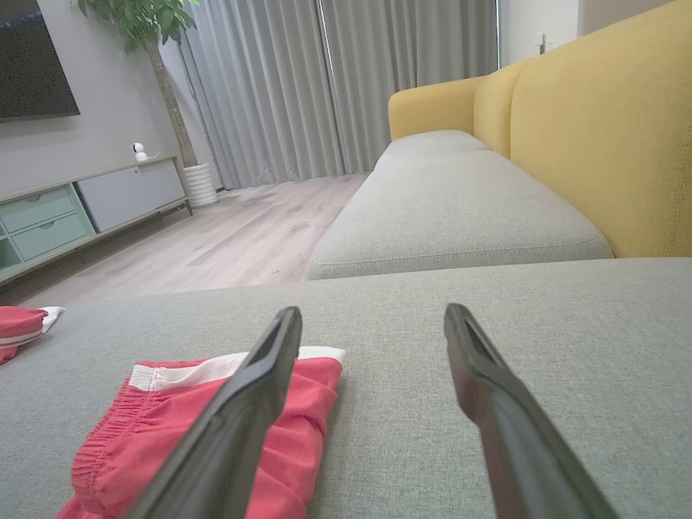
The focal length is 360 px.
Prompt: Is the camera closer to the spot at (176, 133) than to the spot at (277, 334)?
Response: nope

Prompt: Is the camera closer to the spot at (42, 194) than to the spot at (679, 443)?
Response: nope

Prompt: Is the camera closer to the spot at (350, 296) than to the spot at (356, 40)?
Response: yep

